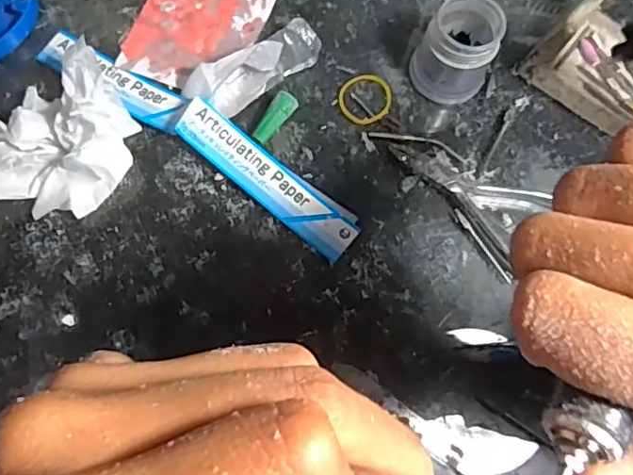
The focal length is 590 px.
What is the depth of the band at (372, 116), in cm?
35.1
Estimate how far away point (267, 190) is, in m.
0.32
